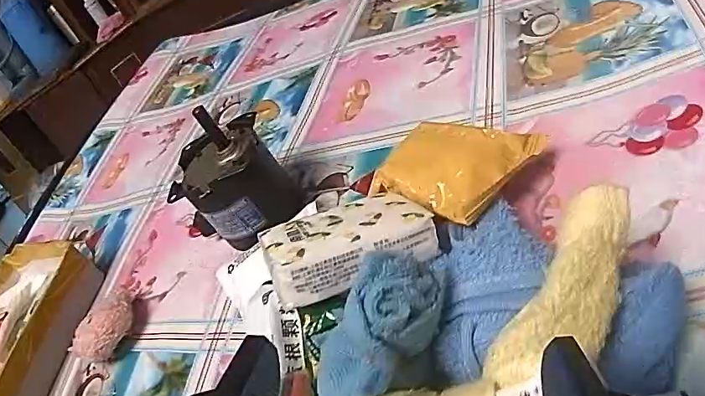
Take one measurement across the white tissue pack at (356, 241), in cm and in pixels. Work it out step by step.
Real size ~ 7.5 cm
Endpoints: (270, 275), (428, 213)
Size in pixels = sqrt((428 - 270)**2 + (275 - 213)**2) = 170 px
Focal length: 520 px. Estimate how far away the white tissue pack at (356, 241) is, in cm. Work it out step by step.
Distance from the camera = focal length * real size / size in pixels = 520 * 7.5 / 170 = 22.9 cm
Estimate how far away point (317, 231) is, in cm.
22.8
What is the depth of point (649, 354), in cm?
15.5
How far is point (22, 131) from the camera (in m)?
1.764
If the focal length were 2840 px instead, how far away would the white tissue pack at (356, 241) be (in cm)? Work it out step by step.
Distance from the camera = focal length * real size / size in pixels = 2840 * 7.5 / 170 = 125.3 cm
